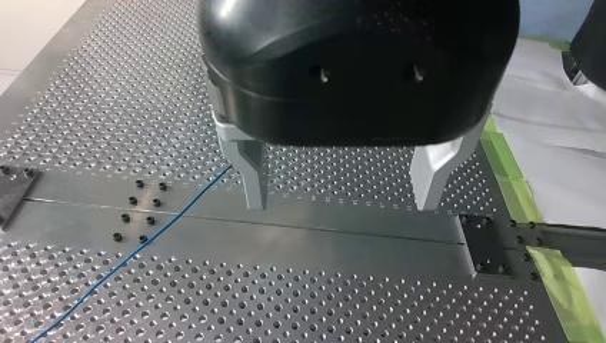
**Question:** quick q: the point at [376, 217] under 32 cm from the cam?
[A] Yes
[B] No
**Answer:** [B]

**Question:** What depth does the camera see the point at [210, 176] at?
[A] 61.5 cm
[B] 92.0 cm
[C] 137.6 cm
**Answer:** [A]

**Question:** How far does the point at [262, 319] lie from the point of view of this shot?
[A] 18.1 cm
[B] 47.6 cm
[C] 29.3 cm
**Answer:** [B]

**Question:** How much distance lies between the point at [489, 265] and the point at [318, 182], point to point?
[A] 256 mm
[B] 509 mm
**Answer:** [A]

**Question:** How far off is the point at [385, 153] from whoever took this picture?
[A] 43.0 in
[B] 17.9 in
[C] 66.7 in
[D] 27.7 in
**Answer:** [D]

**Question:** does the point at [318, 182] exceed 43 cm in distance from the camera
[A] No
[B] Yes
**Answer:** [B]

